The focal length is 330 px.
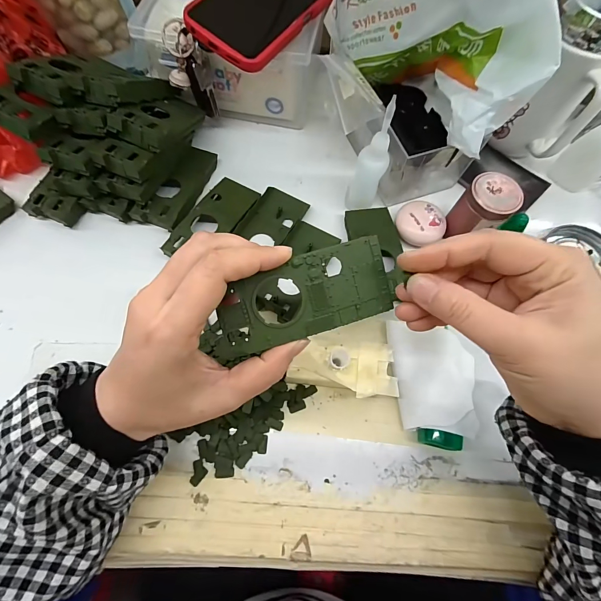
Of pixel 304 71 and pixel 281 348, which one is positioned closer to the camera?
pixel 281 348

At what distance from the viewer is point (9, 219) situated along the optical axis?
1.081ft

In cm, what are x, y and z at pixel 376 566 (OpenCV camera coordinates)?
(5.5, 19.3, 23.7)

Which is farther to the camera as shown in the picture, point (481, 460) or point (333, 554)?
point (481, 460)

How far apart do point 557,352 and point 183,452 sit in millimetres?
255

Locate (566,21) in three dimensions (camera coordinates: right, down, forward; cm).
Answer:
(22.4, -23.5, 27.6)

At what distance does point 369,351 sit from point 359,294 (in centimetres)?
8.4

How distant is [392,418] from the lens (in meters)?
0.272

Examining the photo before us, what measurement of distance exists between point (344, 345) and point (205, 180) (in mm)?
226

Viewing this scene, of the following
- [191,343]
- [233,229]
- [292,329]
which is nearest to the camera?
[191,343]

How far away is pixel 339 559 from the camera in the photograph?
237 mm

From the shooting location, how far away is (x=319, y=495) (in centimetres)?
25.1

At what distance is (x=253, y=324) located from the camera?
182 millimetres

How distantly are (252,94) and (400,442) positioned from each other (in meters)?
0.378

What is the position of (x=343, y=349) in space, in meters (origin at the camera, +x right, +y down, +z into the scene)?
(0.034, 0.039, 0.260)

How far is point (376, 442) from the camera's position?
0.267 metres

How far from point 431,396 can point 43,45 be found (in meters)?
0.471

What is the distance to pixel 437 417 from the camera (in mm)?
252

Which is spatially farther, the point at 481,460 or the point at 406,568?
the point at 481,460

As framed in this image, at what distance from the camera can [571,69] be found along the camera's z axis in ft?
0.966

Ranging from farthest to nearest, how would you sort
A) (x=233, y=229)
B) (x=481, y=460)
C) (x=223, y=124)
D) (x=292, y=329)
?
(x=223, y=124) > (x=233, y=229) > (x=481, y=460) > (x=292, y=329)

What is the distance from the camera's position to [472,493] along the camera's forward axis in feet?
0.841

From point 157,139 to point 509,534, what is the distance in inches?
16.64
